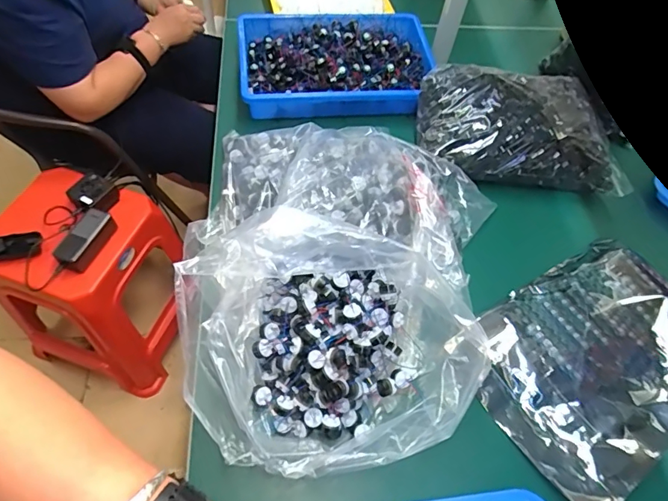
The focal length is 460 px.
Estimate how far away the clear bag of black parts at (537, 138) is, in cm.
79.5
